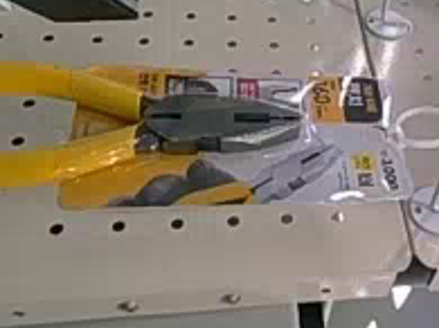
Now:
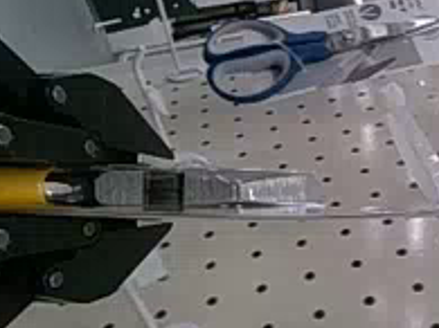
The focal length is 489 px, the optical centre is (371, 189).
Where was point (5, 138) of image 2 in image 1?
on the gripper
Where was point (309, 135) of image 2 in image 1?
out of view
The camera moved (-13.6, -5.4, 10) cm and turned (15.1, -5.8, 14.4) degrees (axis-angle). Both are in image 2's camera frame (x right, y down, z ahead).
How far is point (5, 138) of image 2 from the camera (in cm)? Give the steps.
In image 1: it moves with the camera, so can't triangulate
Depth ≈ 9.0 cm
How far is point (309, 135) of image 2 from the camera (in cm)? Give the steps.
In image 1: out of view, so can't triangulate
Depth ≈ 41.2 cm
